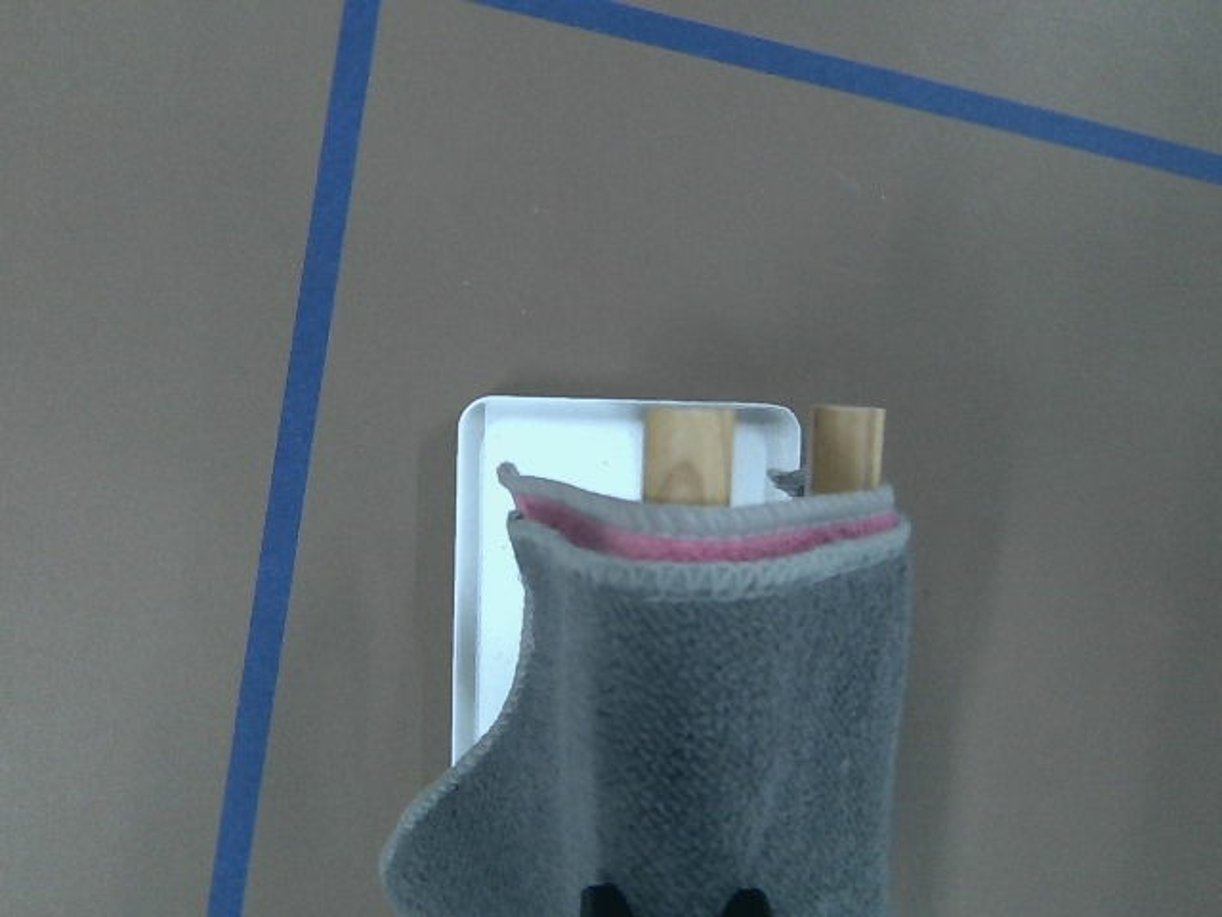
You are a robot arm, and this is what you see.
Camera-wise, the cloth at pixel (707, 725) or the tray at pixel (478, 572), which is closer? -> The cloth
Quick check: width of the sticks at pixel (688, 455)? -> 14 millimeters
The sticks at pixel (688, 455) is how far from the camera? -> 140 millimeters
